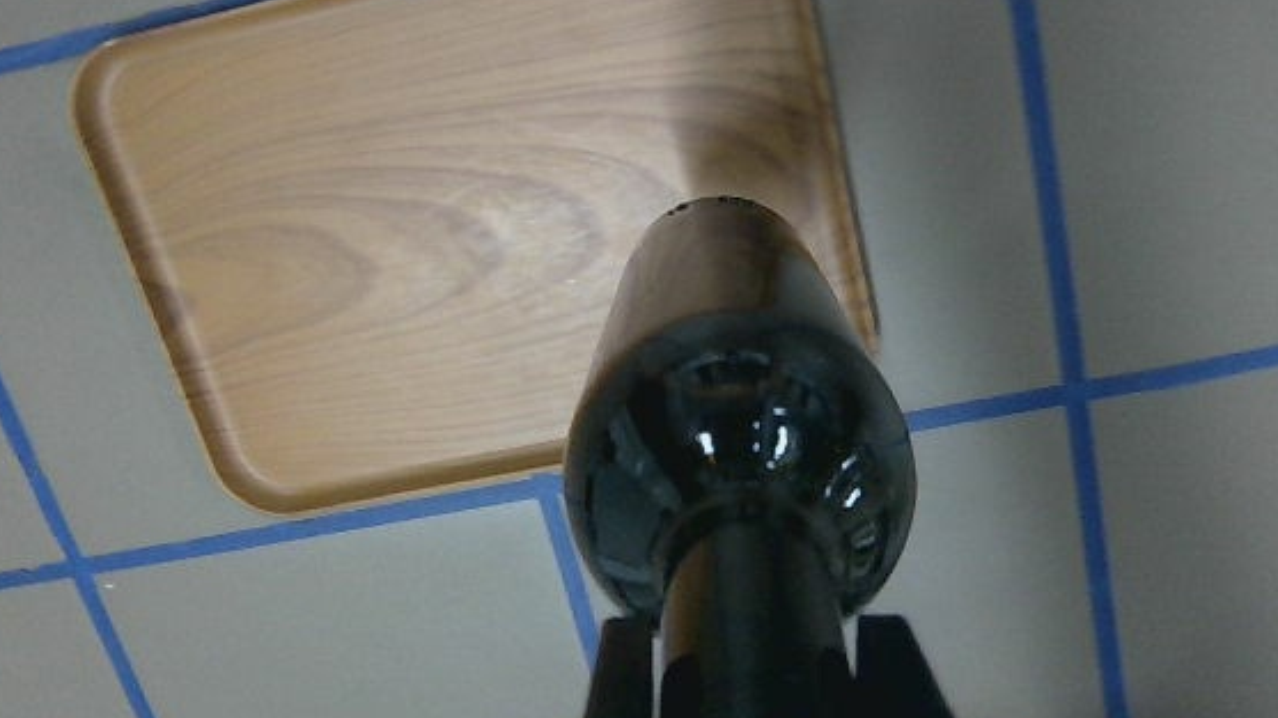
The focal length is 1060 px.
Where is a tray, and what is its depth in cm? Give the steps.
Location: (384, 184)
Opposite edges: (147, 299), (833, 128)
Span in the image = sqrt((833 - 147)^2 + (299 - 128)^2) = 707 px
Actual span: about 30.9 cm
Distance = focal length * actual span / span in the image = 1060 * 30.9 / 707 = 46.3 cm
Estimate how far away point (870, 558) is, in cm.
20.3
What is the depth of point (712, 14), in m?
0.418
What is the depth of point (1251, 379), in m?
0.454
